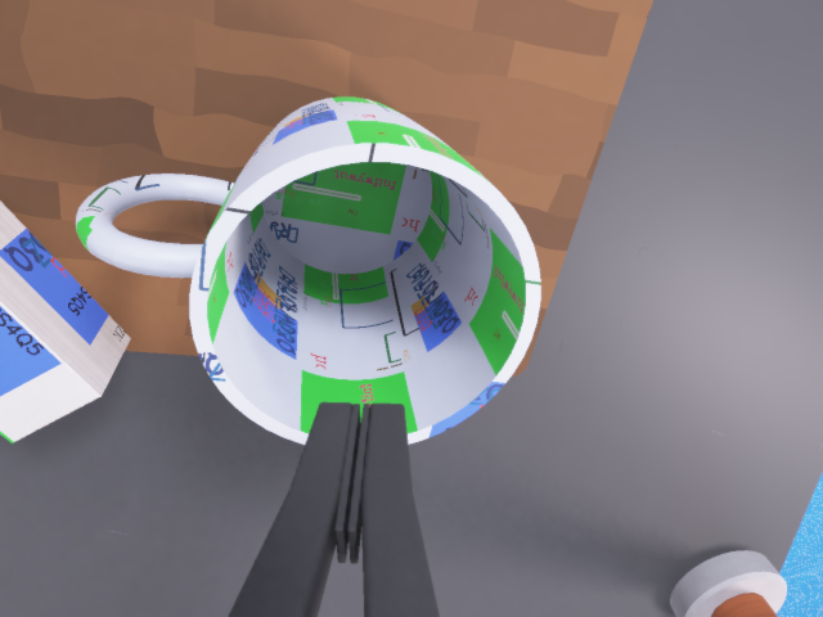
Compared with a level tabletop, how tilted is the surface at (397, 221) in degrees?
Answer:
0
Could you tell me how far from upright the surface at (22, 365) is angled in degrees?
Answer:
90
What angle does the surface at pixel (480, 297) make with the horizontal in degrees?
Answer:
88
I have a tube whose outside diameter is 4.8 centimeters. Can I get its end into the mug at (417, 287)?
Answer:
yes
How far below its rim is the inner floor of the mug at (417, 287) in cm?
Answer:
11.3
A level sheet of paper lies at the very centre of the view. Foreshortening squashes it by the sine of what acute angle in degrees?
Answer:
59
